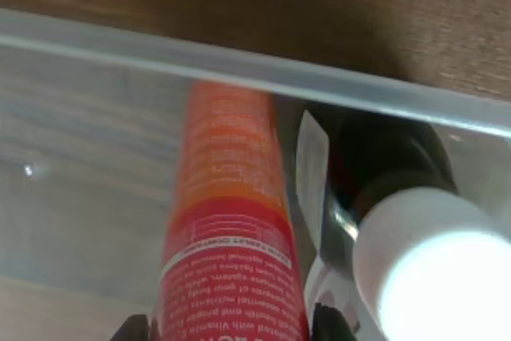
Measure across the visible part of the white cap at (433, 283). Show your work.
Actual size ≈ 2.8 cm
Endpoints: (383, 331), (495, 227)
Apparent size = √((495 - 383)² + (331 - 227)²) = 153 px
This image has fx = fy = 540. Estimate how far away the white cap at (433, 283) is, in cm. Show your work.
Distance = focal length · actual size / apparent size = 540 · 2.8 / 153 = 9.9 cm
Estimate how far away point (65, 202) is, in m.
0.226
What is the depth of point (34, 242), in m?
0.232
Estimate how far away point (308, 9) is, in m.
0.200
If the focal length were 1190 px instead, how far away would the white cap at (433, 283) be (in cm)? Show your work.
Distance = focal length · actual size / apparent size = 1190 · 2.8 / 153 = 21.8 cm
